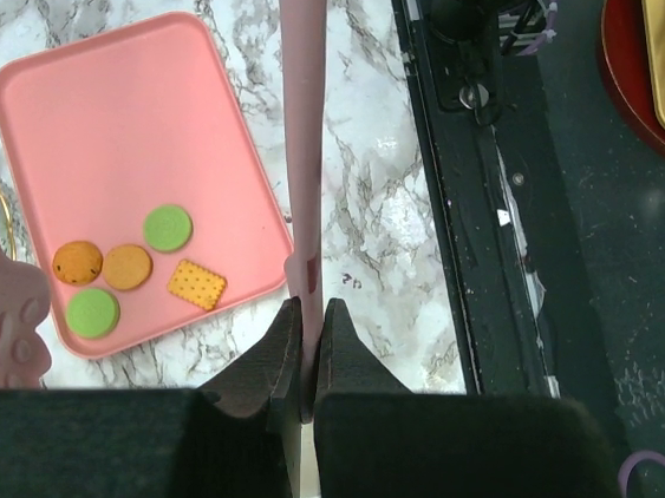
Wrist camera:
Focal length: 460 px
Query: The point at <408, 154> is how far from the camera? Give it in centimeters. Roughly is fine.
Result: 47 cm.
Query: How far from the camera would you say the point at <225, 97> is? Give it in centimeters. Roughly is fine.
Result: 47 cm.
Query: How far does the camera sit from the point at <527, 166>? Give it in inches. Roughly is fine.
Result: 18 in.
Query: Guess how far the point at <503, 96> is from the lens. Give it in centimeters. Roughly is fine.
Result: 47 cm.
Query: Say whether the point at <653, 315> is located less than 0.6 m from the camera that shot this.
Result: Yes.
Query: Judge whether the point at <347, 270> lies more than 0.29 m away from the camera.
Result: Yes.
